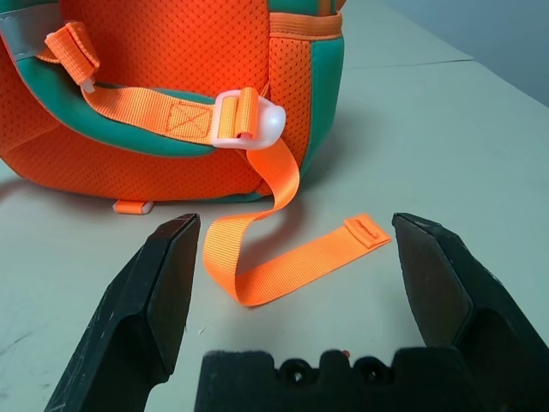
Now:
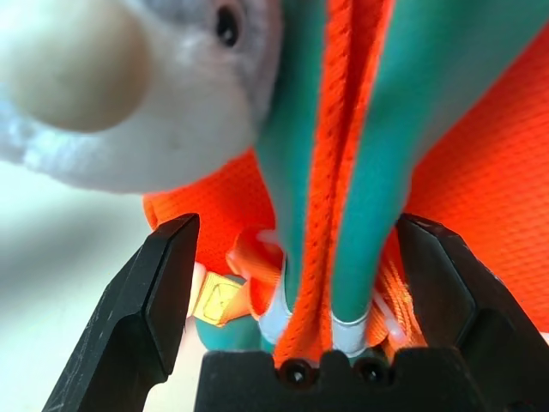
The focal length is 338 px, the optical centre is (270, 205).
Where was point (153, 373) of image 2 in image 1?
on the gripper
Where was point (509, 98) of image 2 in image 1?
out of view
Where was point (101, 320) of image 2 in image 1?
on the gripper
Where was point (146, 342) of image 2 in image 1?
on the gripper
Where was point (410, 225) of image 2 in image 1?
on the gripper
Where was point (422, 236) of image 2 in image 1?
on the gripper
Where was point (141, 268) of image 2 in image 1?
on the gripper
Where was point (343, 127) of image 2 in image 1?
out of view
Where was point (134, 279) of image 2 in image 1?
on the gripper
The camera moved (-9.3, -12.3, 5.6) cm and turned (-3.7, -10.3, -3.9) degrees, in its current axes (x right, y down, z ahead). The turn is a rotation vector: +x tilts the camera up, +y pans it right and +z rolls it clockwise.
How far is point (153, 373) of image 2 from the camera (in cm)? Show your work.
Match in image 1: it moves with the camera, so can't triangulate
Depth by eye ~ 8.0 cm
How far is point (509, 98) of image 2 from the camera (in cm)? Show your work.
Match in image 1: out of view, so can't triangulate
Depth by eye ~ 9.9 cm
